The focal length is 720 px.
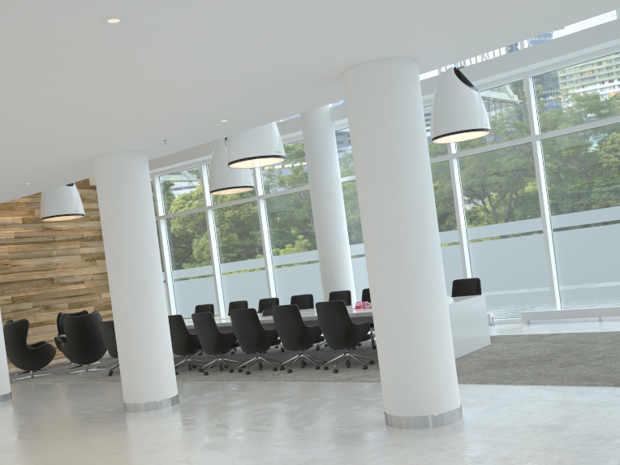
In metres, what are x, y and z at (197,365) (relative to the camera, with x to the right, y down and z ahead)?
(-1.79, 2.12, 11.33)

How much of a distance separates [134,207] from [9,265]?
31.3 ft

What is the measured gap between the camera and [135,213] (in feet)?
28.0

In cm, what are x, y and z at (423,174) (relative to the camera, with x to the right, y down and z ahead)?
(95, -48, 614)

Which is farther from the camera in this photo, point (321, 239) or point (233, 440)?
point (321, 239)

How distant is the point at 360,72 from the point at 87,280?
1379 cm

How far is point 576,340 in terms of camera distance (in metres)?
9.76

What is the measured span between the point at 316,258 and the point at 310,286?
0.63 m

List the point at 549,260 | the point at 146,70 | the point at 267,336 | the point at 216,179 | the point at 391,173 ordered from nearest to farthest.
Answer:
the point at 146,70, the point at 391,173, the point at 267,336, the point at 549,260, the point at 216,179

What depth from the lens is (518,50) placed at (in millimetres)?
12245

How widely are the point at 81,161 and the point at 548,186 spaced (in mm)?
7837

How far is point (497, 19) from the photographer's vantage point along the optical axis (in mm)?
5489

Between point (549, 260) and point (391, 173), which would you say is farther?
point (549, 260)

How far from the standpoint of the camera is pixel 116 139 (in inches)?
309

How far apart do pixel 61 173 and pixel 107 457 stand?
451 cm

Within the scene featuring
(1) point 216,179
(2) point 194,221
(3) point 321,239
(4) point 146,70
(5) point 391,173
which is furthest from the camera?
(2) point 194,221

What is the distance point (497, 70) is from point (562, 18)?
701cm

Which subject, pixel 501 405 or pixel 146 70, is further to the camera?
pixel 501 405

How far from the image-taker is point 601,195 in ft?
39.3

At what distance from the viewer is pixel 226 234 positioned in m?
17.1

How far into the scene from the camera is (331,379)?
355 inches

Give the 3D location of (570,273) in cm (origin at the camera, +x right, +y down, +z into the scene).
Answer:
(443, 71, 1236)

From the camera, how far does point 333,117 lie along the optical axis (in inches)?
576
